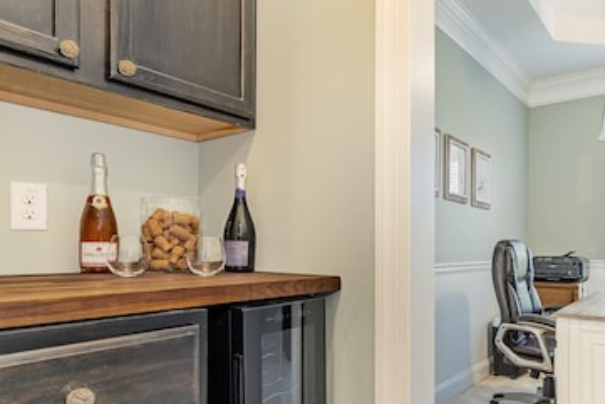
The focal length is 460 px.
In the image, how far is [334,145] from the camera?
3.98 feet

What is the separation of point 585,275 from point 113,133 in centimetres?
374

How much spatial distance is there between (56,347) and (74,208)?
70cm

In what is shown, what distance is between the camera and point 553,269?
3.64 meters

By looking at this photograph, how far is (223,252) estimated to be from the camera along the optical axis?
1.31 metres

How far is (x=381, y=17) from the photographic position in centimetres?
113

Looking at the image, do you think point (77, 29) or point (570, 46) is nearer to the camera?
point (77, 29)

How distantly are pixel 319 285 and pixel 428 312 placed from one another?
0.28 metres

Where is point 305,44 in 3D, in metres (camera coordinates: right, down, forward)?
(0.02, -0.42, 1.31)

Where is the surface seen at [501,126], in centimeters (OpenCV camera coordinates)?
(184, -68, 407)

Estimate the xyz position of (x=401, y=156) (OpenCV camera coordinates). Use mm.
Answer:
(238, -103, 1070)

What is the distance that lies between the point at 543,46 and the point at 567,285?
6.65 ft

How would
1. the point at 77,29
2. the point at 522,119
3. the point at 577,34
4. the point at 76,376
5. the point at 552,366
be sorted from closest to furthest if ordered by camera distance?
1. the point at 76,376
2. the point at 77,29
3. the point at 552,366
4. the point at 577,34
5. the point at 522,119

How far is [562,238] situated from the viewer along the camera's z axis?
4.24m

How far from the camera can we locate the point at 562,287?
11.6ft

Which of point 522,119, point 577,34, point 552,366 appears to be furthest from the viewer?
point 522,119

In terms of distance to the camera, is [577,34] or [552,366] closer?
[552,366]

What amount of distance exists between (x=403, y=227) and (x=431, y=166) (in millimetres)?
187

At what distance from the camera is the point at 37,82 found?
3.81ft

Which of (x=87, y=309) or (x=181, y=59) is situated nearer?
(x=87, y=309)

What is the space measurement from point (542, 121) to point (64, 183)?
4493mm

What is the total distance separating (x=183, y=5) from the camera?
1.27m

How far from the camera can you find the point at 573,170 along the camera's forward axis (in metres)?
4.25
